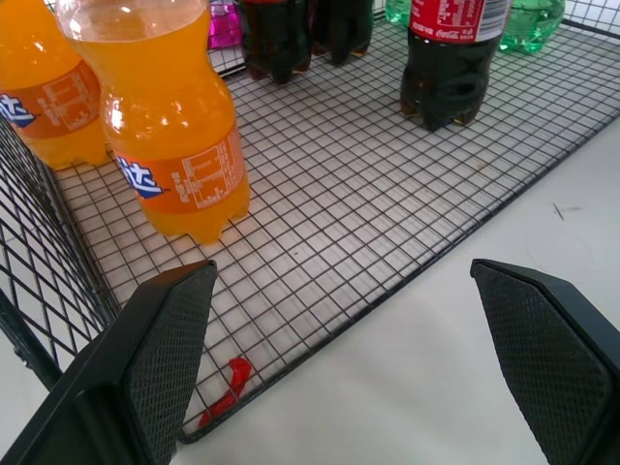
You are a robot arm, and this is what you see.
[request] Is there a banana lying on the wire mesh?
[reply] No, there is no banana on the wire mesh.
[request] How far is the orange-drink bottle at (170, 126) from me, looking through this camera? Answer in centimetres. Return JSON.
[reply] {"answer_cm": 17.0}
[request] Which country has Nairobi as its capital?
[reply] Kenya
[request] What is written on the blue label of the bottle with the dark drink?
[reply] The label on the dark drink bottle is red, not blue.
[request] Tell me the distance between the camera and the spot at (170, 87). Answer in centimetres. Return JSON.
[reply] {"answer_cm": 16.2}
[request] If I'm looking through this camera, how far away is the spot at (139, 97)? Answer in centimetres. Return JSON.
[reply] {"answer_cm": 16.1}
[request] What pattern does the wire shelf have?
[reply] It has a grid pattern of crossing dark wires.
